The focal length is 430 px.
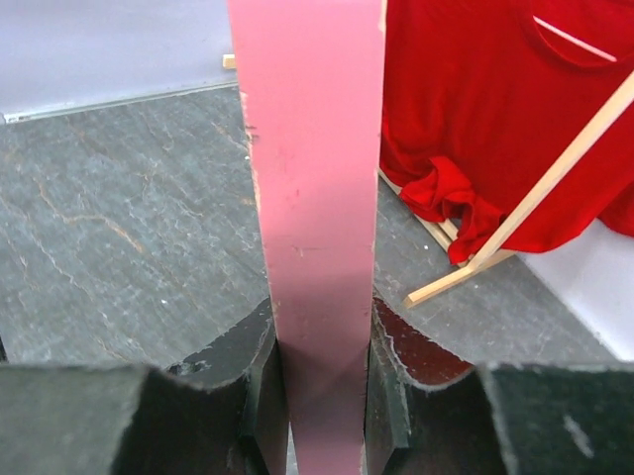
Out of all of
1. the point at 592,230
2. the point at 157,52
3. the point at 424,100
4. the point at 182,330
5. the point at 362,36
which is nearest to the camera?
the point at 362,36

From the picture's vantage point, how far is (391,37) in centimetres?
52.6

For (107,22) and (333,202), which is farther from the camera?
(107,22)

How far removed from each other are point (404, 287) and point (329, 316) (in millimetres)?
548

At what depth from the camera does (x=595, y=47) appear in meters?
0.454

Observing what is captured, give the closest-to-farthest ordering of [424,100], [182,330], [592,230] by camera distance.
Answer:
1. [182,330]
2. [424,100]
3. [592,230]

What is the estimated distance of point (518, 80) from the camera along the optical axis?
1.679 feet

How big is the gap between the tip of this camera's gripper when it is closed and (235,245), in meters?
0.464

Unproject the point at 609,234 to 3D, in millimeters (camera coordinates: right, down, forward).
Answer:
(431, -5, 612)

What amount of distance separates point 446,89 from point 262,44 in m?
0.551

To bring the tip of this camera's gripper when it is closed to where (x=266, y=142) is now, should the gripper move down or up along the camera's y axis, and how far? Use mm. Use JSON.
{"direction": "up", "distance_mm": 33}

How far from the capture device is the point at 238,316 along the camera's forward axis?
537mm

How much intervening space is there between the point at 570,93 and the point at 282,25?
1.785 ft

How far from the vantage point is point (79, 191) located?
59.3 cm

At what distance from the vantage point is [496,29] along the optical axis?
481 mm

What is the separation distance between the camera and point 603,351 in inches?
25.11

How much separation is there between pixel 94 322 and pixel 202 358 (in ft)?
1.561

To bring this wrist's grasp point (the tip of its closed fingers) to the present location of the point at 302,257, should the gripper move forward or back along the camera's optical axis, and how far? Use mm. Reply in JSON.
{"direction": "back", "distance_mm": 65}

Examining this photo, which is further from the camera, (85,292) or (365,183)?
(85,292)

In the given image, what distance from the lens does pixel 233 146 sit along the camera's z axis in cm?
71.7

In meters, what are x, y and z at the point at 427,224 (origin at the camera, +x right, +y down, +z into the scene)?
(0.183, -0.022, 0.701)

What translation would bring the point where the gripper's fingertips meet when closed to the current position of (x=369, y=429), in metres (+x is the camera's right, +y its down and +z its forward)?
(0.008, 0.025, -0.056)

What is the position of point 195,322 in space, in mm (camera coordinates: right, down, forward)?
(-145, 102, 518)

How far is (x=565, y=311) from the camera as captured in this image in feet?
2.203

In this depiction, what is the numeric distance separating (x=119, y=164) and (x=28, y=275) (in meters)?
0.207

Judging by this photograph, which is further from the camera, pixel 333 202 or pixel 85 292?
pixel 85 292
